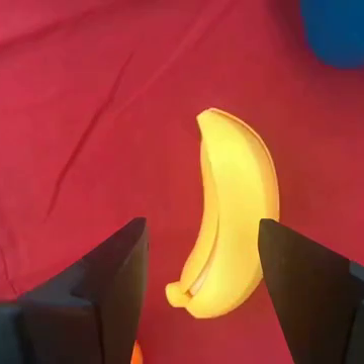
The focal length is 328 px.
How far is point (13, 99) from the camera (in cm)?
16.8
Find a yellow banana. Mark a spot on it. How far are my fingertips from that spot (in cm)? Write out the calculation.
Where the fingertips would meet: pixel (210, 236), depth ≈ 10.9 cm
Yellow banana: pixel (228, 213), depth ≈ 13.8 cm
Ahead = object depth - fingertip depth = 13.8 - 10.9 = 2.9 cm
Right of the fingertips ≈ 1.1 cm
Down from the fingertips ≈ -0.4 cm
Distance = √(ahead² + right² + down²) = √(2.9² + 1.1² + (-0.4)²) = 3.1 cm
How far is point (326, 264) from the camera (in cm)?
7.1
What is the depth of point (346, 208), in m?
0.162
